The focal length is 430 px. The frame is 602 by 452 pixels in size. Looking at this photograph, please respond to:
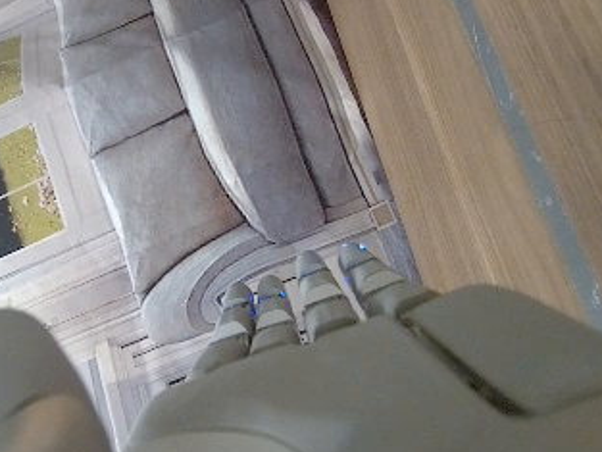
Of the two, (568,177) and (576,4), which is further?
(568,177)

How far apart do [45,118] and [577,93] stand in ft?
1.970

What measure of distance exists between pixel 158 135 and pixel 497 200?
420 mm

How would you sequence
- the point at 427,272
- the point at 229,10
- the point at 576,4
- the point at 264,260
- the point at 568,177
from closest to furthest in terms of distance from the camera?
the point at 576,4
the point at 568,177
the point at 427,272
the point at 264,260
the point at 229,10

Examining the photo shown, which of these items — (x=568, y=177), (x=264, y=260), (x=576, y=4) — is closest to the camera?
(x=576, y=4)

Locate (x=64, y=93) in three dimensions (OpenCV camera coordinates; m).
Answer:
(-0.344, -0.180, 0.566)

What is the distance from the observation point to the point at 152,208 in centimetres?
56.7

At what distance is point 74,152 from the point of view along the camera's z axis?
22.14 inches

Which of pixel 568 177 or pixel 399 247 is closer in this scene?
pixel 568 177

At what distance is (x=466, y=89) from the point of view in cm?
33.2

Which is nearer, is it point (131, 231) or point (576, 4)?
point (576, 4)

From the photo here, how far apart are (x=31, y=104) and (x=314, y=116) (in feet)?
1.347

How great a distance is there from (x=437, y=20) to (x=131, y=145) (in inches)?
15.83

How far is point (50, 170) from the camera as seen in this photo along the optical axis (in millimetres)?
558

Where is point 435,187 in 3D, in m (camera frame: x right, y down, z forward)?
(0.116, -0.032, 0.433)

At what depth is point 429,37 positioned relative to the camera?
1.192 feet

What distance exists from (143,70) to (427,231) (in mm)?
421

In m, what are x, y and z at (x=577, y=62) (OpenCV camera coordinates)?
(0.119, -0.068, 0.230)

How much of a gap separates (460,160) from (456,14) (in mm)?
100

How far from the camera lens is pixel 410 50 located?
0.402 meters

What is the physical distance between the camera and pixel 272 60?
605mm

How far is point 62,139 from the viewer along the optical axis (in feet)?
1.843

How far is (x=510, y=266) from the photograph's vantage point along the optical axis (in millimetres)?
338
